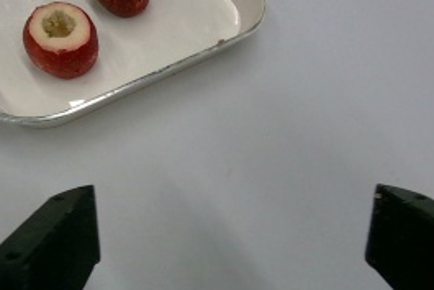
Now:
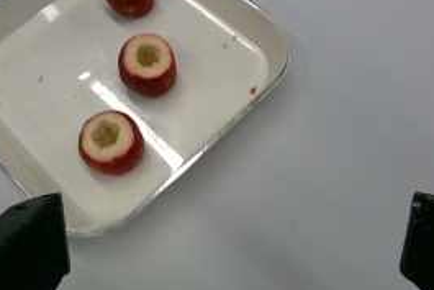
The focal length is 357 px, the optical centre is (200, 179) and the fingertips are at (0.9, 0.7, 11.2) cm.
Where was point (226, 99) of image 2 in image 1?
[191, 41]
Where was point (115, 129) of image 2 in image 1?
[71, 25]
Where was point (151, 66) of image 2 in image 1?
out of view
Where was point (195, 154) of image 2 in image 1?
[148, 76]
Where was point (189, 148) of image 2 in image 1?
[143, 71]
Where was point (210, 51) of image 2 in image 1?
out of view
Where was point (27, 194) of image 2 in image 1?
out of view
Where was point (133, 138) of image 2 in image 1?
[88, 37]
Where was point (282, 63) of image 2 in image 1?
[255, 20]
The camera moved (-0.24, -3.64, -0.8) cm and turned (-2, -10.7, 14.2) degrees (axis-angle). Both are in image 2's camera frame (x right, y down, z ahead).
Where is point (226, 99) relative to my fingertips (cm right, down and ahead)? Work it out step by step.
Same point in image 1: (191, 41)
Lens distortion: small
Without the rotation = (191, 41) rotated by (2, 10.7, -14.2) degrees = (222, 24)
Disparity in y = 24 - 99 = -75 px
Pixels from centre = 24 - 179 = -155 px
Depth = (focal length * move down - pixels from centre * move ahead) / disparity = (357 * (-3.64) - (-155) * (-0.8)) / (-75) = (-1299.48 - 124) / (-75) = -1423.48 / (-75) = 19.0 cm
Right of the camera = (x - centre x) * depth / focal length = (226 - 200) * 19.0 / 357 = 1.4 cm
Down from the camera = (y - centre y) * depth / focal length = (99 - 179) * 19.0 / 357 = -4.3 cm
Offset = (right, down, depth) - fingertips = (1.4, -4.3, 19.0) - (0.9, 0.7, 11.2) = (0.5, -5.0, 7.8) cm
If I closed now, would that point be between the fingertips? no
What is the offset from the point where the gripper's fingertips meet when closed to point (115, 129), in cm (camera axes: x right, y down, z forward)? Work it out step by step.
Same point in image 1: (71, 25)
Lens distortion: small
Without the rotation = (71, 25) rotated by (2, 10.7, -14.2) degrees = (107, 46)
Disparity in y = 46 - 129 = -83 px
Pixels from centre = 46 - 179 = -133 px
Depth = (focal length * move down - pixels from centre * move ahead) / disparity = (357 * (-3.64) - (-133) * (-0.8)) / (-83) = (-1299.48 - 106.4) / (-83) = -1405.88 / (-83) = 16.9 cm
Right of the camera = (x - centre x) * depth / focal length = (115 - 200) * 16.9 / 357 = -4.0 cm
Down from the camera = (y - centre y) * depth / focal length = (129 - 179) * 16.9 / 357 = -2.4 cm
Offset = (right, down, depth) - fingertips = (-4.0, -2.4, 16.9) - (0.9, 0.7, 11.2) = (-4.9, -3.1, 5.7) cm
If I closed now, would that point be between the fingertips? no
